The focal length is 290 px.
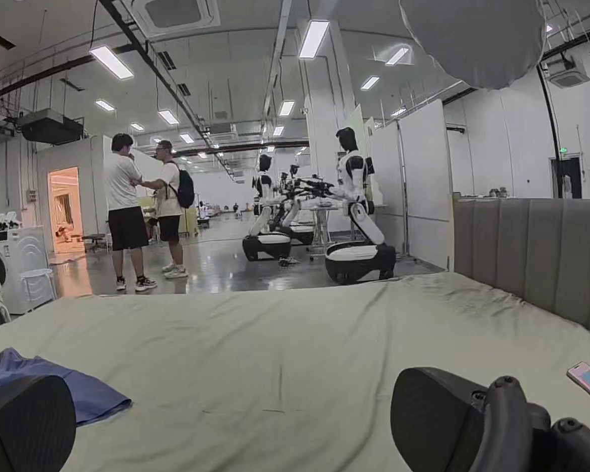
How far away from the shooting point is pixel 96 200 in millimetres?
6216

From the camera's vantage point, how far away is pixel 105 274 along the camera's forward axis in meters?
3.719

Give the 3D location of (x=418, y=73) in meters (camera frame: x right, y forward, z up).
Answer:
(4.174, 7.759, 5.021)

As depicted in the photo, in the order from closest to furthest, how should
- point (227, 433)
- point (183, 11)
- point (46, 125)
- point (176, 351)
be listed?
point (227, 433) → point (176, 351) → point (183, 11) → point (46, 125)

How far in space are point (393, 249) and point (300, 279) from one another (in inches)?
41.48

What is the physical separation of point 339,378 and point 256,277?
9.298 feet

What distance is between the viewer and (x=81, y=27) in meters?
3.648

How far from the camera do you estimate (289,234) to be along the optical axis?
525.2 cm

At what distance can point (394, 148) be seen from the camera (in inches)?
147.15

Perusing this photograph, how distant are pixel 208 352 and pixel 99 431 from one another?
0.360 meters

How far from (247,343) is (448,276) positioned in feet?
3.325

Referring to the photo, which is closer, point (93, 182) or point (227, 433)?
point (227, 433)

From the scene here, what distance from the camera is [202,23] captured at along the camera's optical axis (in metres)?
2.910

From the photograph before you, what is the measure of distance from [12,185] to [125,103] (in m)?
4.201

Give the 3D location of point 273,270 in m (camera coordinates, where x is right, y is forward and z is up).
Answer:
(-0.274, 3.652, -0.444)

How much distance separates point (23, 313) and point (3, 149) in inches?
260.88

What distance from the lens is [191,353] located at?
66.5cm

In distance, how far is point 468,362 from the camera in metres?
0.561

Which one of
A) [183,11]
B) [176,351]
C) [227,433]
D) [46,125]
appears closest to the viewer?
[227,433]

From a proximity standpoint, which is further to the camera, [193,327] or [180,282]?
[180,282]

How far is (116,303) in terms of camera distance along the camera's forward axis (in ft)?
3.390

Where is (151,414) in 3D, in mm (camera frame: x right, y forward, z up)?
(-246, 409, -333)
